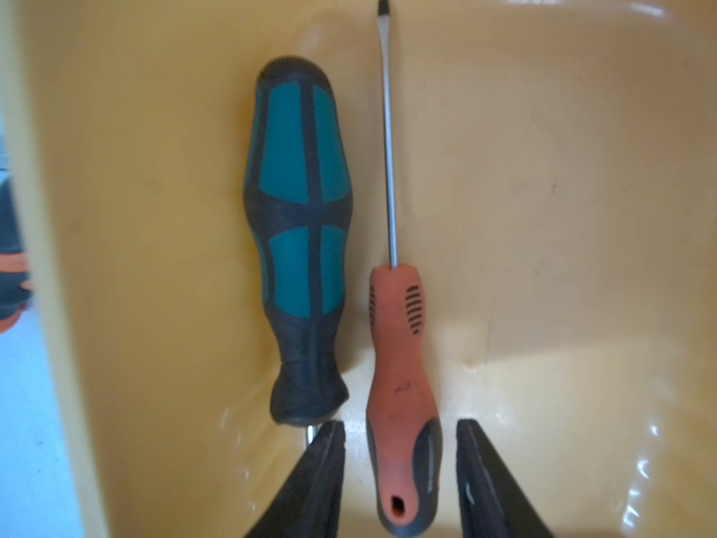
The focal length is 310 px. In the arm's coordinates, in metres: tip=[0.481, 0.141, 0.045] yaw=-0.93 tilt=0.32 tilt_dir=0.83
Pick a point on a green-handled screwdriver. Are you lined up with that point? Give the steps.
Green-handled screwdriver: at (299, 196)
Where the gripper would land: (402, 438)
Error right in the image: about -0.026 m
Error up in the image: about 0.067 m
Image right, in the arm's axes = (cos(yaw), sin(yaw)) = (cos(-0.93), sin(-0.93)) = (0.598, -0.802)
Image up, in the arm's axes = (-sin(yaw), cos(yaw)) = (0.802, 0.598)
Move = error right * image right + error up * image up = -0.026 * (0.598, -0.802) + 0.067 * (0.802, 0.598) = (0.038, 0.061) m
New position = tip + move = (0.481, 0.141) + (0.038, 0.061) = (0.519, 0.202) m
Distance to move = sqrt(0.038^2 + 0.061^2) = 0.072 m
Lined up (within 0.02 m)? 0.072 >= 0.02, so no
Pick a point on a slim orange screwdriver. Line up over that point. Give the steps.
Slim orange screwdriver: at (401, 411)
Where the gripper would land: (402, 438)
Error right in the image: about 0.000 m
Error up in the image: about 0.010 m
Image right, in the arm's axes = (cos(yaw), sin(yaw)) = (cos(-0.93), sin(-0.93)) = (0.598, -0.802)
Image up, in the arm's axes = (-sin(yaw), cos(yaw)) = (0.802, 0.598)
Move = error right * image right + error up * image up = 0.000 * (0.598, -0.802) + 0.010 * (0.802, 0.598) = (0.008, 0.006) m
New position = tip + move = (0.481, 0.141) + (0.008, 0.006) = (0.489, 0.147) m
Distance to move = sqrt(0.008^2 + 0.006^2) = 0.010 m
Lined up to begin with (within 0.02 m)? 0.010 < 0.02, so yes
